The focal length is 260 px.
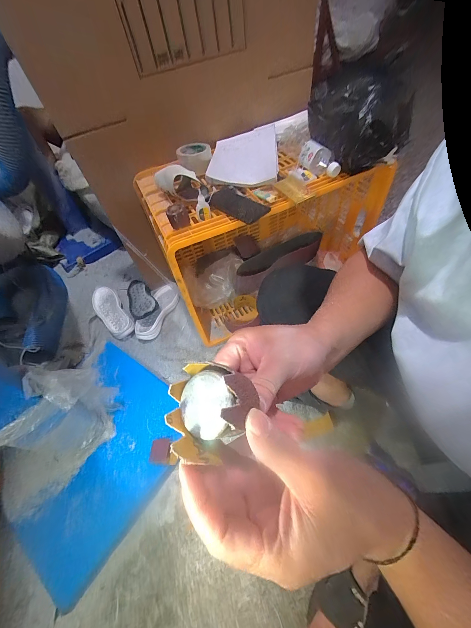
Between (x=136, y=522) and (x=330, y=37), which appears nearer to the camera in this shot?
(x=136, y=522)

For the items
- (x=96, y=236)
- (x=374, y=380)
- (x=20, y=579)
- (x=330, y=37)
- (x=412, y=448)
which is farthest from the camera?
(x=330, y=37)

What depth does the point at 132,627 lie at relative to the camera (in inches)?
22.06

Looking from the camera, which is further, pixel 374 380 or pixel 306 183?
pixel 306 183

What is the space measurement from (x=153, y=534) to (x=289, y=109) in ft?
5.71

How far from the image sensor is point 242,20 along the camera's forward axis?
69.9 cm

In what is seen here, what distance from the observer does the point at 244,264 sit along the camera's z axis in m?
0.95

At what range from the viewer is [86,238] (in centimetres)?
132.2

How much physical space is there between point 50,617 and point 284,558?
2.740ft

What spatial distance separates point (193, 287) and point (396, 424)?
69.5 centimetres

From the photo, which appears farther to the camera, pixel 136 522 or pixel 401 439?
pixel 136 522

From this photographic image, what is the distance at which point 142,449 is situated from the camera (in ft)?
2.43

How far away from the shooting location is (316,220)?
3.790 feet

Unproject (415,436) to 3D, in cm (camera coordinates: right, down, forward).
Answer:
(33.3, 22.6, 47.7)

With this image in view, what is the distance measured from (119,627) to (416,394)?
2.612 ft

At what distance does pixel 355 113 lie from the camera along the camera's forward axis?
1.888 feet

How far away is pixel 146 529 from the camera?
647 mm

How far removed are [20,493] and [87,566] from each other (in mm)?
274

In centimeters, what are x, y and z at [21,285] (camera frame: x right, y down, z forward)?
(-96.9, -12.7, 116.7)

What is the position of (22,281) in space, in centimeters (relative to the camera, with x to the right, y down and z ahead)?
(-96.5, -14.6, 117.1)

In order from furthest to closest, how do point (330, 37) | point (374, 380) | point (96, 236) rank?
point (330, 37) → point (96, 236) → point (374, 380)

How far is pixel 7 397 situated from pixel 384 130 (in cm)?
96.3

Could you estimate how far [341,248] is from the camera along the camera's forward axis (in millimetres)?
1034
